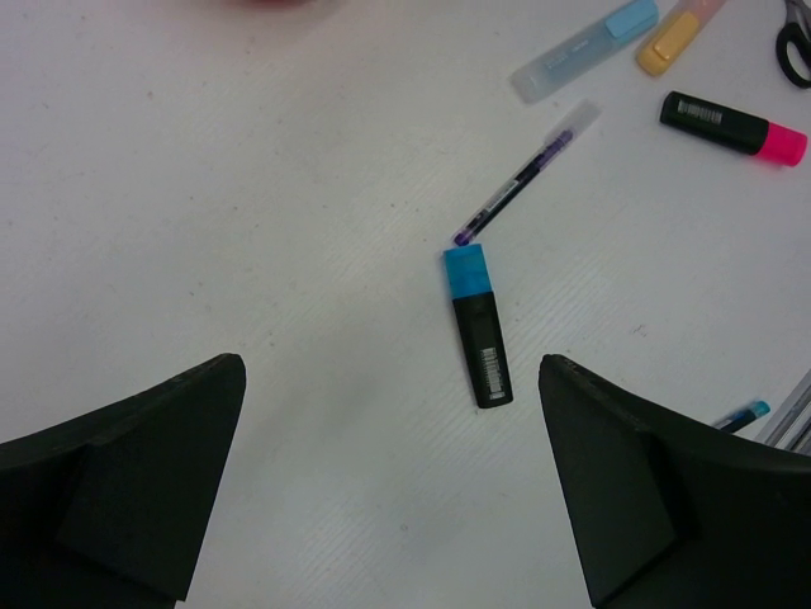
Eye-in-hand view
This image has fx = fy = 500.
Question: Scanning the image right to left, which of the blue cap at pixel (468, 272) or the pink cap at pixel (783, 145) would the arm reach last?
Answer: The blue cap.

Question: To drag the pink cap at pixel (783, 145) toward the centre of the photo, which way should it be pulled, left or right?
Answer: Left.

